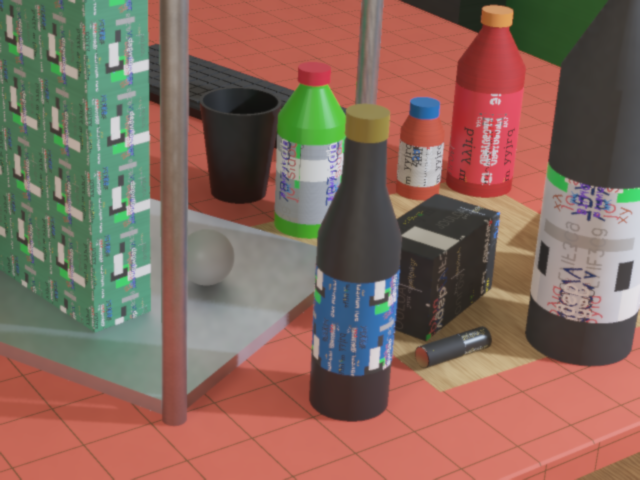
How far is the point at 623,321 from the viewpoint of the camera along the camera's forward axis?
104.2cm

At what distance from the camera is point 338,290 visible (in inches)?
36.26

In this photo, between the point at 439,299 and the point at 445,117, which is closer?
the point at 439,299

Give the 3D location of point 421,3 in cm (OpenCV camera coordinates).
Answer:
(31.5, -73.4, 408.4)

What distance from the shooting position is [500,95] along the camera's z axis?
129.4 centimetres

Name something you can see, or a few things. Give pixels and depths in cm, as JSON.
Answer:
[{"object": "box", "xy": [443, 262], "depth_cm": 105.8}]

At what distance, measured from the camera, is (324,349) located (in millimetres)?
948

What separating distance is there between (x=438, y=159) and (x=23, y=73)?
46.7 cm

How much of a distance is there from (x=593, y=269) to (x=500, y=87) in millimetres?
327

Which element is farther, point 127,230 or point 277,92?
point 277,92

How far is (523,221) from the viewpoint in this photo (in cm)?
129.5

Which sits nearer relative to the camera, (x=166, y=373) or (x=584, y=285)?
(x=166, y=373)

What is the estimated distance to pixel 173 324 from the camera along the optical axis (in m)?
0.912

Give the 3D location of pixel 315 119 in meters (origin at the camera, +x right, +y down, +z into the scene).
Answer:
(-0.004, -0.109, 1.189)

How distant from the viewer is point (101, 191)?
991 mm

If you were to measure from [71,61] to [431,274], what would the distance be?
0.325 meters

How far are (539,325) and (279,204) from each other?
0.296 m

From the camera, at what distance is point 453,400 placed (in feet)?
3.274
